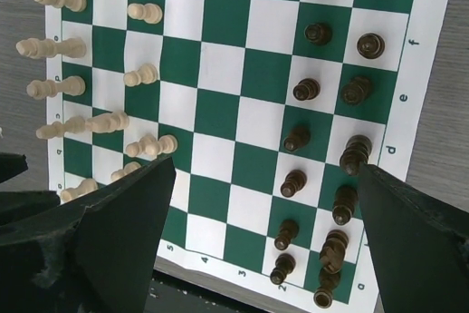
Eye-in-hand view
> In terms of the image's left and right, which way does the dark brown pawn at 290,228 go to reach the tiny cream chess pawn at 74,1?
Left
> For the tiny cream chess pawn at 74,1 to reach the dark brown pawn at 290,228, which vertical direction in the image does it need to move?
Down
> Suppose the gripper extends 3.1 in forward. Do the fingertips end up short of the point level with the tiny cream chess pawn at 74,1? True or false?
True
